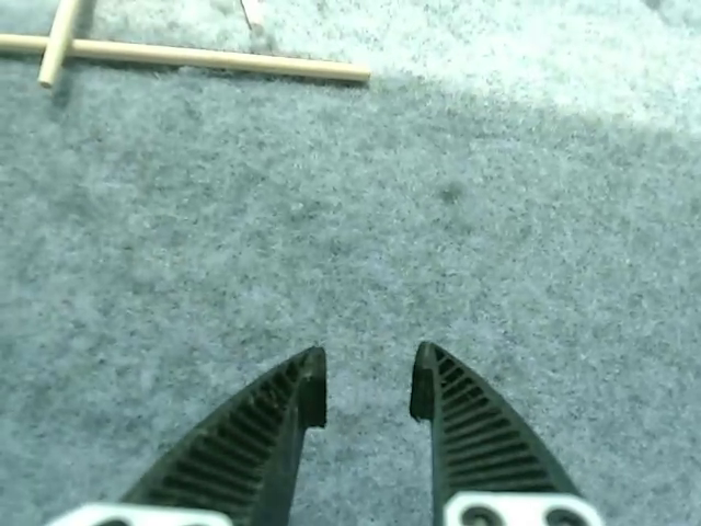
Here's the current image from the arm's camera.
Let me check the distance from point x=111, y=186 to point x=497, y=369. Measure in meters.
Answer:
Roughly 0.144 m.
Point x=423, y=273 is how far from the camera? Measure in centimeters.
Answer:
Looks like 17.6 cm.
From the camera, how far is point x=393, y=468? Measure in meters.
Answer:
I'd say 0.154 m.
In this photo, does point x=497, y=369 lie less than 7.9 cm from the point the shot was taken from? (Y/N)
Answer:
N
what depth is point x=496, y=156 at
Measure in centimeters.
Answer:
That's 19.6 cm.
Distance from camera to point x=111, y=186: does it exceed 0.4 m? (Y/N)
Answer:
N
